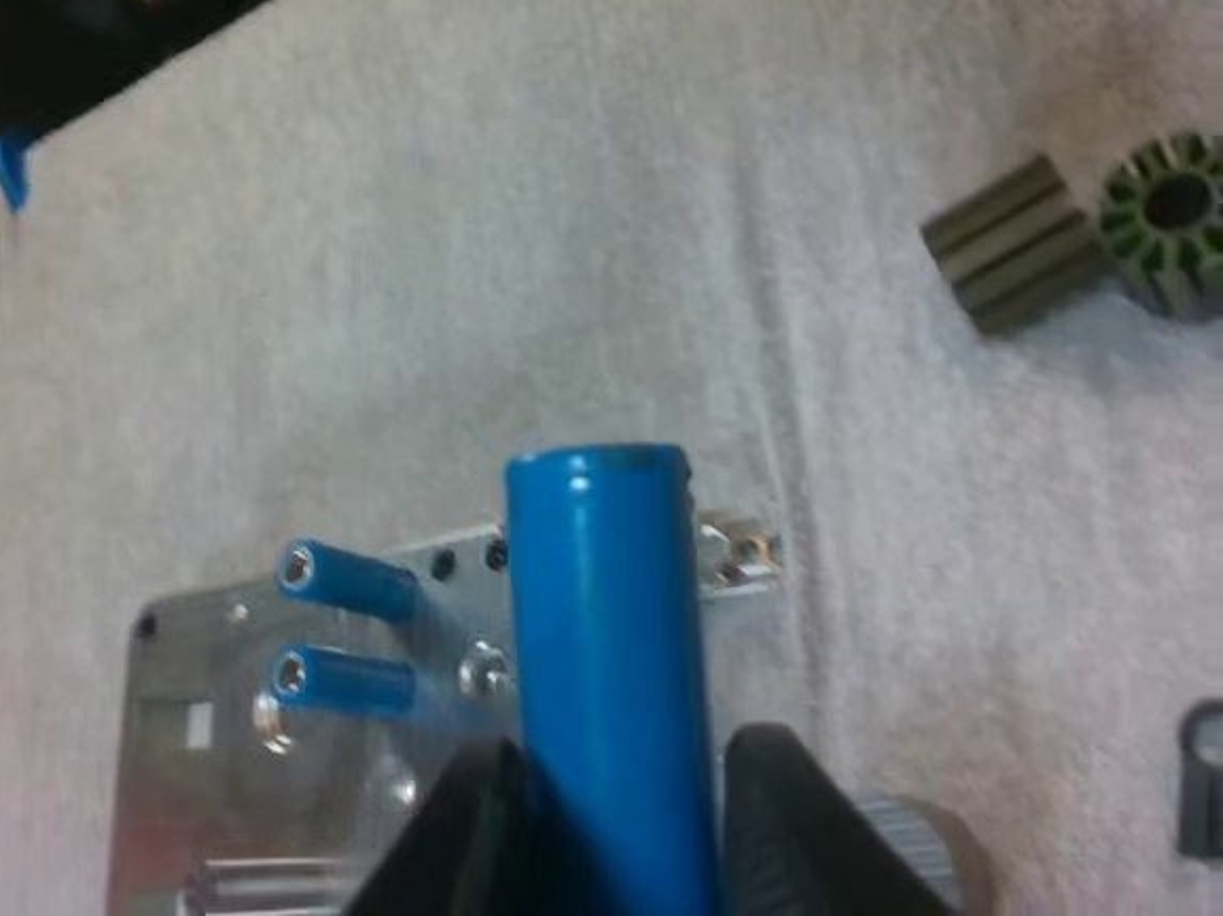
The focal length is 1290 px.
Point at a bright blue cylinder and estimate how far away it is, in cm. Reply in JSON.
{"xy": [598, 685], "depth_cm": 10.1}
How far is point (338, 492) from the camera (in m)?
0.53
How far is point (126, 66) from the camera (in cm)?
114.9
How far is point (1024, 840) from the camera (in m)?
0.35
